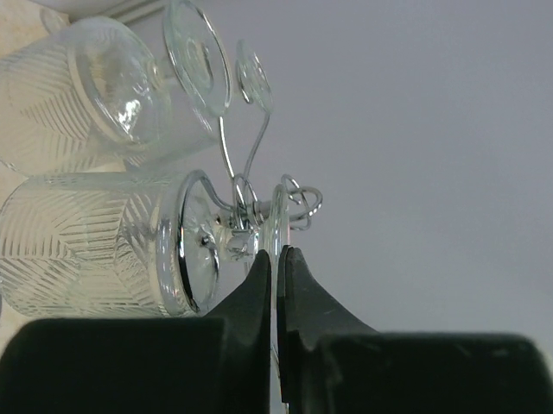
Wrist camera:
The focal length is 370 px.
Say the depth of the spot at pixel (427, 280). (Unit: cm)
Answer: 71.3 cm.
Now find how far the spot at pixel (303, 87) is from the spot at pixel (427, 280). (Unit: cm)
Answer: 43.4 cm.
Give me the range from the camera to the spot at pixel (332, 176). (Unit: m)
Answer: 0.699 m.
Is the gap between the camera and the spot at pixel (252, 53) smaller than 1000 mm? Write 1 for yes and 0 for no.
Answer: 1
